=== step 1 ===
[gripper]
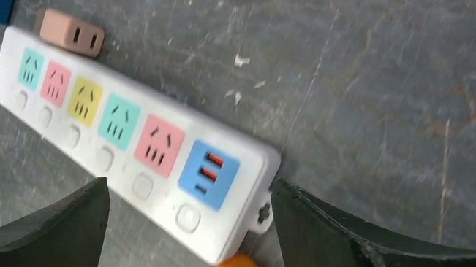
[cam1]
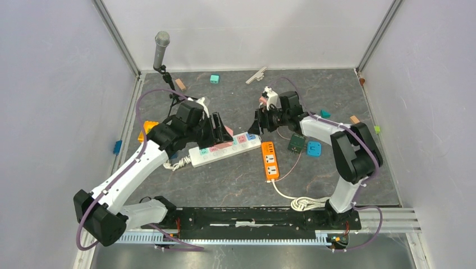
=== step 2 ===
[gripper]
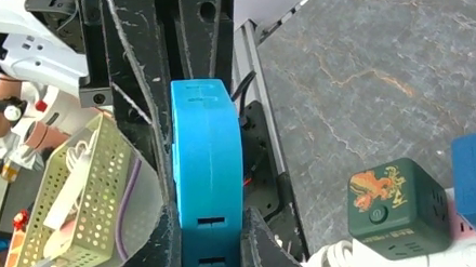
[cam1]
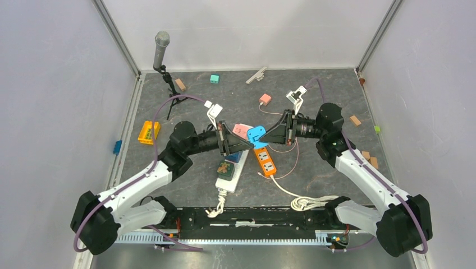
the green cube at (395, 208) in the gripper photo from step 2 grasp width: 75 mm
